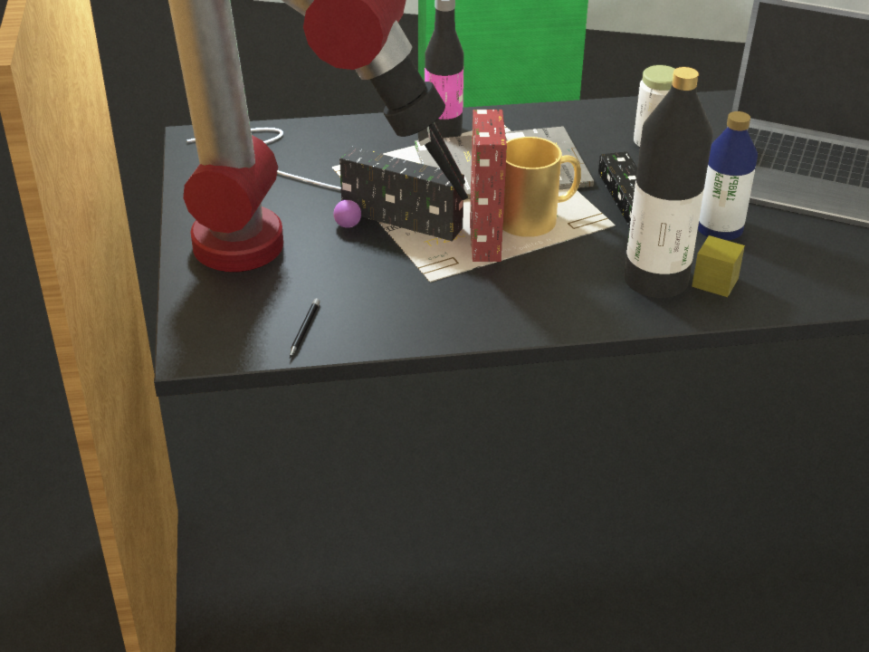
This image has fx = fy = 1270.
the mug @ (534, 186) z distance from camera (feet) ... 5.8
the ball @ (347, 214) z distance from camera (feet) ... 5.9
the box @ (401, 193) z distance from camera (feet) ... 5.9
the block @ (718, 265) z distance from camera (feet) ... 5.5
